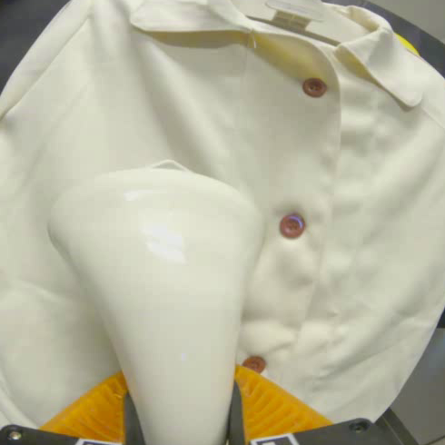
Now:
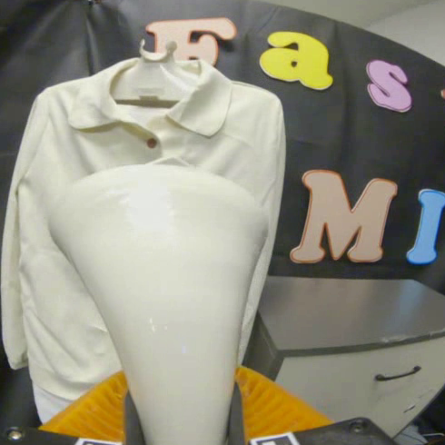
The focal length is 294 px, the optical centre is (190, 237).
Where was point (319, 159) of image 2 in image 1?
hidden
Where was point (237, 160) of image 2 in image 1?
[435, 167]
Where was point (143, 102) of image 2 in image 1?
[279, 25]
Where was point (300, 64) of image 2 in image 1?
hidden
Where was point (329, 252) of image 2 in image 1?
hidden
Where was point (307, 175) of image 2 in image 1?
hidden
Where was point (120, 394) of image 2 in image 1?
on the gripper
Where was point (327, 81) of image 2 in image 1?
hidden
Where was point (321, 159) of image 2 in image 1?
hidden
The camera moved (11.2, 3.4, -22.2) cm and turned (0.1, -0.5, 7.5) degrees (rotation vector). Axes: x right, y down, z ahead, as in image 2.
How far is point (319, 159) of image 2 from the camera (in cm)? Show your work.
Same point in image 1: hidden, so can't triangulate
Depth by eye ≈ 74.3 cm
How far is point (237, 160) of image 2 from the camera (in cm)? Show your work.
Same point in image 1: (435, 167)
Lens distortion: too large to triangulate
Depth by eye ≈ 37.3 cm
